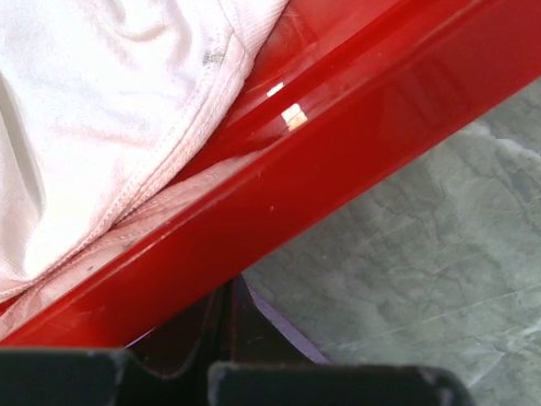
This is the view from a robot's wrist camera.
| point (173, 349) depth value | 3.1 inches |
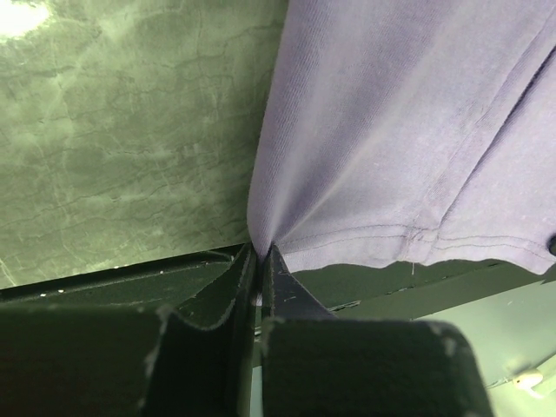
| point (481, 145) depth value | 6.0 inches |
